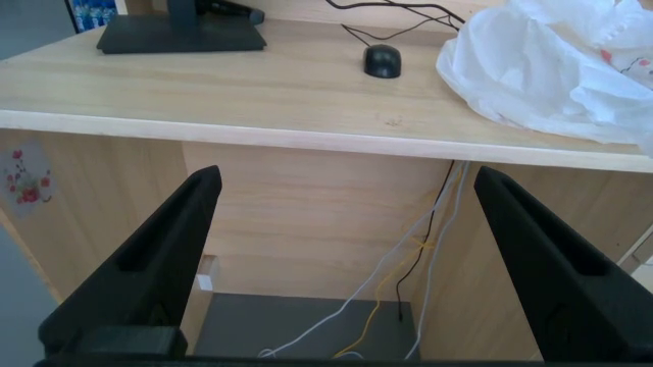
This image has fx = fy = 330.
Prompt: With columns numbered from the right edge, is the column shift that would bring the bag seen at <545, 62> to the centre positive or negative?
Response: positive

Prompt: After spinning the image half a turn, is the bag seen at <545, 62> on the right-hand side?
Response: no

